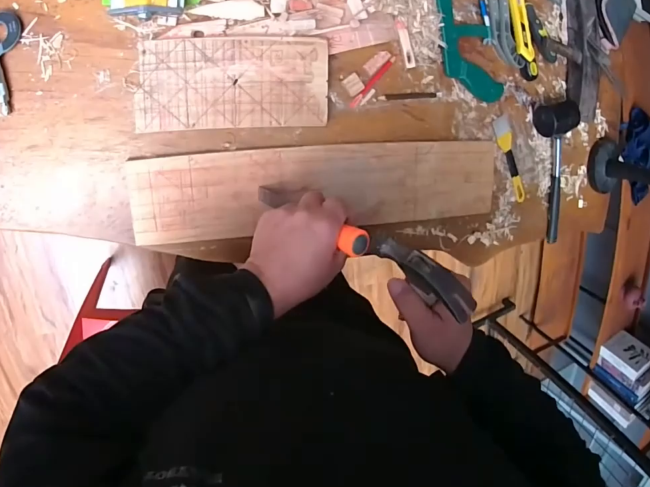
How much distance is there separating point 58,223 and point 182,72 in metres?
0.27

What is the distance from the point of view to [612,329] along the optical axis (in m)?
1.30

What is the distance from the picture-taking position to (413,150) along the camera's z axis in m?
0.58

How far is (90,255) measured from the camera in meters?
1.16

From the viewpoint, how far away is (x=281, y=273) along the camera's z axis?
1.208 ft

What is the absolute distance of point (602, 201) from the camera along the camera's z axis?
0.76 metres

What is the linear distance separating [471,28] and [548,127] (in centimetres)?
20.7

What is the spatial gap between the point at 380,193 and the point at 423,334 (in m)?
0.26

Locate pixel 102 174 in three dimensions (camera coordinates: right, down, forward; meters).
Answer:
(-0.285, -0.089, 0.468)

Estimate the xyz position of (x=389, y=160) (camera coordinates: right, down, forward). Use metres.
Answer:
(0.092, -0.115, 0.567)

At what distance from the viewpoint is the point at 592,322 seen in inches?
62.89

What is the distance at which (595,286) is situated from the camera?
154.9 cm

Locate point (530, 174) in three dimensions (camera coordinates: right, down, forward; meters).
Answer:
(0.375, -0.115, 0.665)

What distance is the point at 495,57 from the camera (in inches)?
22.69

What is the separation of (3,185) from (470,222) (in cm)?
72.0

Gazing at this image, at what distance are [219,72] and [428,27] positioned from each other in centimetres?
30.6

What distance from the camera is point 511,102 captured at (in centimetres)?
60.9
